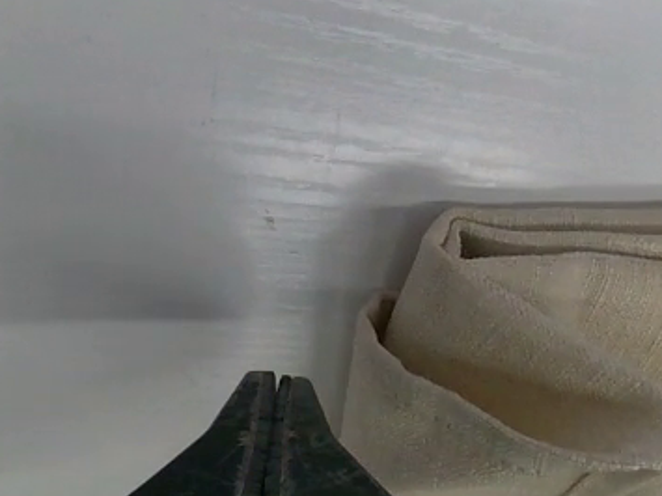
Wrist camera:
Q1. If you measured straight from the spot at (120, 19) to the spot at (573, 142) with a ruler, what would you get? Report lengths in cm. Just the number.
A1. 9.8

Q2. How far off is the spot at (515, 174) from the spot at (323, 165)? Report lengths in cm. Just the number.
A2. 4.5

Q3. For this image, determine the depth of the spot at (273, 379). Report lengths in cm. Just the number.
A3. 13.8

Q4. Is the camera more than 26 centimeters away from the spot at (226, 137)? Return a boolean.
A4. false

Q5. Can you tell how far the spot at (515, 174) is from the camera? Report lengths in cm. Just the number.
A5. 16.4

